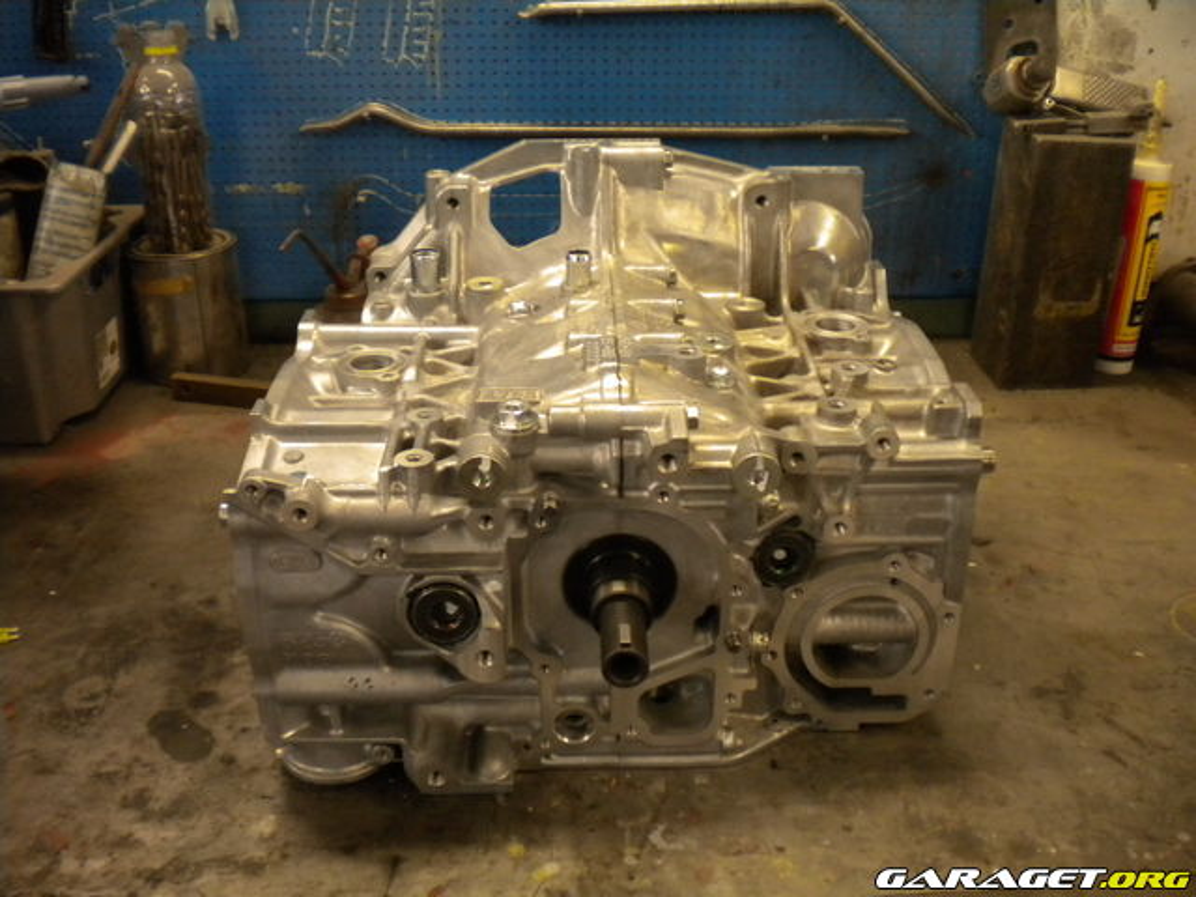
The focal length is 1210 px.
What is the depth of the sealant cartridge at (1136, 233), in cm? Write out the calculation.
Edges: (1165, 85), (1112, 375)
True size across the view: about 31.2 cm
Apparent size = sqrt((1165 - 1112)^2 + (375 - 85)^2) = 295 px
Depth = focal length * true size / apparent size = 1210 * 31.2 / 295 = 128.0 cm
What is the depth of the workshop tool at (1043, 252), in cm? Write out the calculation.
Edges: (1073, 120), (1030, 388)
True size across the view: about 28.6 cm
Apparent size = sqrt((1073 - 1030)^2 + (388 - 120)^2) = 271 px
Depth = focal length * true size / apparent size = 1210 * 28.6 / 271 = 127.7 cm
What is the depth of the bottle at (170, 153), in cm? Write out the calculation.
Edges: (152, 25), (186, 254)
True size across the view: about 23.4 cm
Apparent size = sqrt((186 - 152)^2 + (254 - 25)^2) = 232 px
Depth = focal length * true size / apparent size = 1210 * 23.4 / 232 = 122.0 cm
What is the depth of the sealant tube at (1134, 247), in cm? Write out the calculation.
Edges: (1165, 85), (1113, 375)
True size across the view: about 31.2 cm
Apparent size = sqrt((1165 - 1113)^2 + (375 - 85)^2) = 295 px
Depth = focal length * true size / apparent size = 1210 * 31.2 / 295 = 128.0 cm
